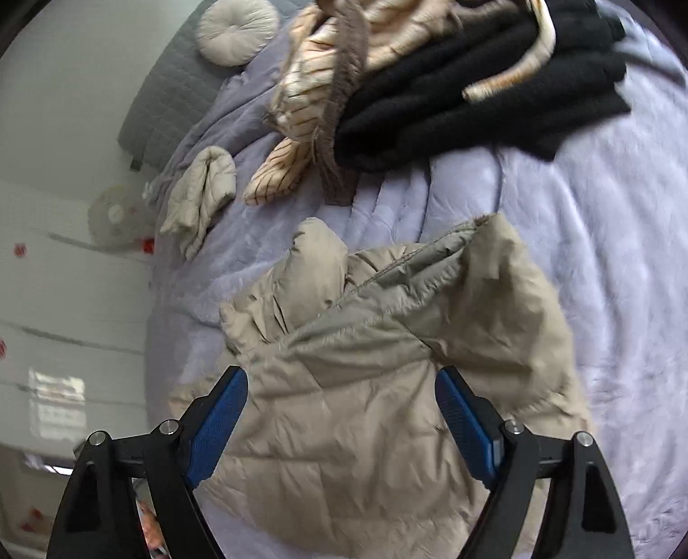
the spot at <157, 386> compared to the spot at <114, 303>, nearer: spot at <157, 386>
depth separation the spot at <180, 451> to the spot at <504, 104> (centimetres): 13.6
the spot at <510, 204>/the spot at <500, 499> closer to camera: spot at <500, 499>
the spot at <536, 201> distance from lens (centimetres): 19.8
